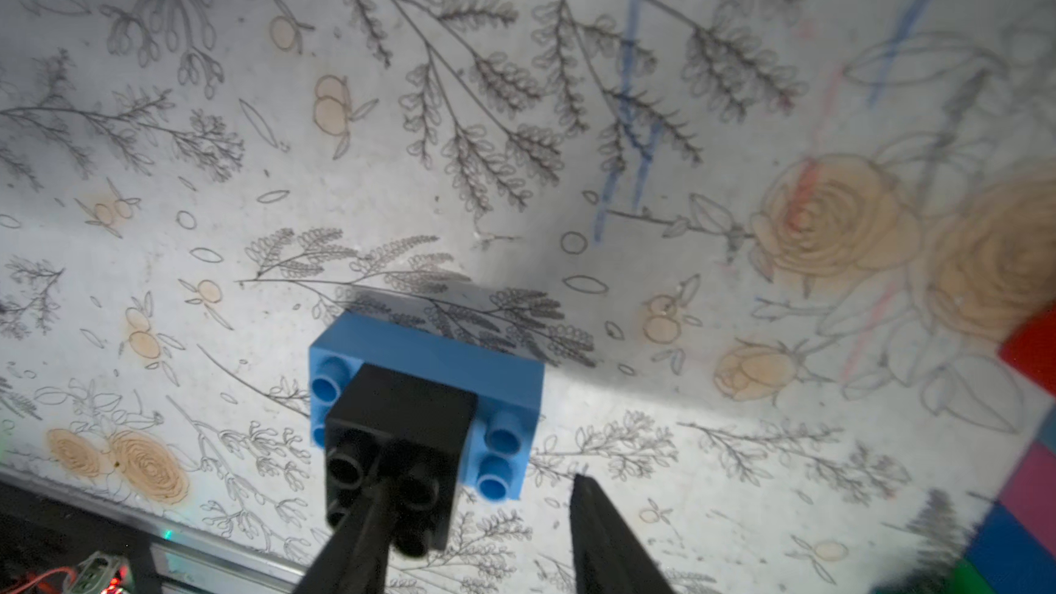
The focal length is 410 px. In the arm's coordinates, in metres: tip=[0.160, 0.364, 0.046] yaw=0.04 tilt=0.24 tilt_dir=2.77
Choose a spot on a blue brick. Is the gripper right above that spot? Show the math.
Blue brick: pixel (360, 338)
Spot straight below the gripper: (492, 467)
Gap right in the image ~ -0.041 m
Gap up in the image ~ 0.022 m
Image right, in the arm's axes = (cos(yaw), sin(yaw)) = (cos(0.04), sin(0.04)) = (0.999, 0.040)
Image up, in the arm's axes = (-sin(yaw), cos(yaw)) = (-0.040, 0.999)
Move = gap right * image right + gap up * image up = -0.041 * (0.999, 0.040) + 0.022 * (-0.040, 0.999) = (-0.042, 0.020) m
New position = tip + move = (0.160, 0.364) + (-0.042, 0.020) = (0.118, 0.384) m
Length of the move = sqrt((-0.042)**2 + 0.020**2) = 0.047 m
Lined up (within 0.02 m)? 0.047 >= 0.02, so no
